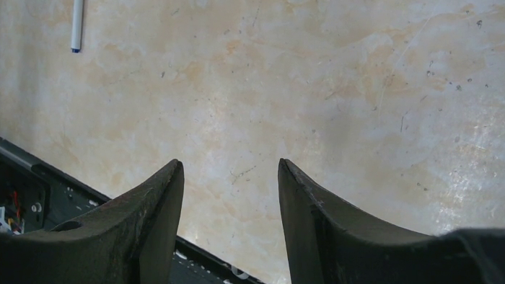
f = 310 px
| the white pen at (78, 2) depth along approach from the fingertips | 25 cm. |
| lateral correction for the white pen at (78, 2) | Left. |
